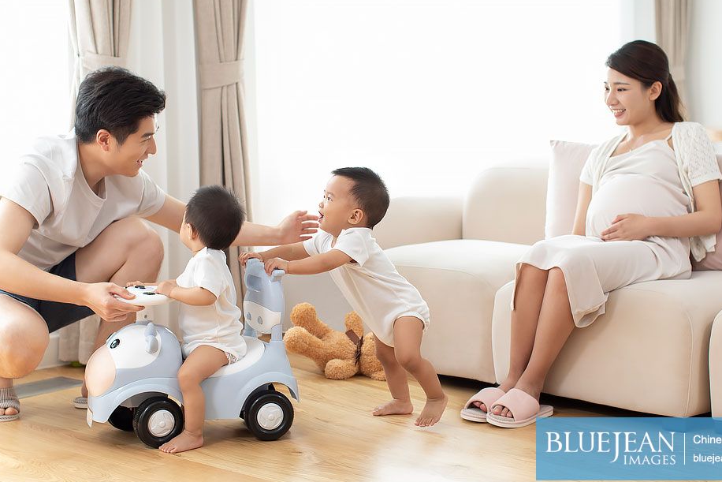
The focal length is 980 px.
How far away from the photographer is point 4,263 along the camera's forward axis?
2392 millimetres

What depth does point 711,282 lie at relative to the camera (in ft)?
8.85

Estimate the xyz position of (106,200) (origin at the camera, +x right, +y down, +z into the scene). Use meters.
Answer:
(-0.71, -0.11, 2.76)

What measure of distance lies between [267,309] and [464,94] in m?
2.37

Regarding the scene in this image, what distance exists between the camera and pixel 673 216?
9.19ft

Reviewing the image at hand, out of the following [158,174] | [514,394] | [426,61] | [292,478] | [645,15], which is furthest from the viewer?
[645,15]

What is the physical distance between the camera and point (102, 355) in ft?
7.74

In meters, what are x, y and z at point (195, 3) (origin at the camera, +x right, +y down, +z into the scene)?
(-0.62, -0.88, 3.65)

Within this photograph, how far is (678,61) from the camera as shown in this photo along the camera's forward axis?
561 centimetres

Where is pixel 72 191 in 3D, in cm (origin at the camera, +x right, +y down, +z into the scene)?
(-77, -13, 262)

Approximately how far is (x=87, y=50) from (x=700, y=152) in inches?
78.1

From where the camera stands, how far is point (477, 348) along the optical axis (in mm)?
2964

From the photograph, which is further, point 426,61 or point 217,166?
point 426,61

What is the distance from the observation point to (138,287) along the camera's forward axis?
2.36 metres

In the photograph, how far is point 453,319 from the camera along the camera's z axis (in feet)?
9.89

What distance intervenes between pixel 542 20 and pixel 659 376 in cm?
284

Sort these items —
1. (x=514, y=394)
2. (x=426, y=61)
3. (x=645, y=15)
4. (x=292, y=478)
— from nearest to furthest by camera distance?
(x=292, y=478) → (x=514, y=394) → (x=426, y=61) → (x=645, y=15)

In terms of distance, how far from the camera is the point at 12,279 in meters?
2.39

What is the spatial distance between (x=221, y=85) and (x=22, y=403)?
1.41m

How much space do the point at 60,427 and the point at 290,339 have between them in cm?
84

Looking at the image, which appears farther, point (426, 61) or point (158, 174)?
point (426, 61)

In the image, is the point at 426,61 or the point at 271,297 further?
the point at 426,61

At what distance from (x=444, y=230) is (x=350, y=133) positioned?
0.72m
